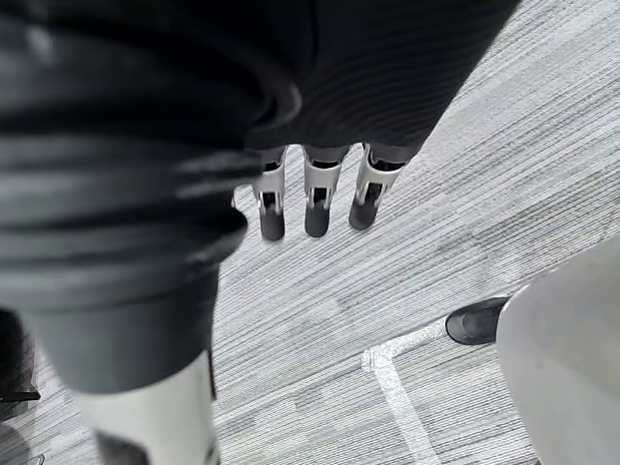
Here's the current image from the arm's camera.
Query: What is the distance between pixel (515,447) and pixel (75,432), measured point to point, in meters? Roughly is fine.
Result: 1.19 meters
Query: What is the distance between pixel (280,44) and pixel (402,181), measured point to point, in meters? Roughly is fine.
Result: 0.56 meters
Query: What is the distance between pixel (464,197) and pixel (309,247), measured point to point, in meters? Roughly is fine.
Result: 0.31 meters
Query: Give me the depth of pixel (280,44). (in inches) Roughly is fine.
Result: 2 inches
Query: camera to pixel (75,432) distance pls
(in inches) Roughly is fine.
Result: 35 inches
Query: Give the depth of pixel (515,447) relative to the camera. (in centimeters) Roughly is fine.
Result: 46 centimeters
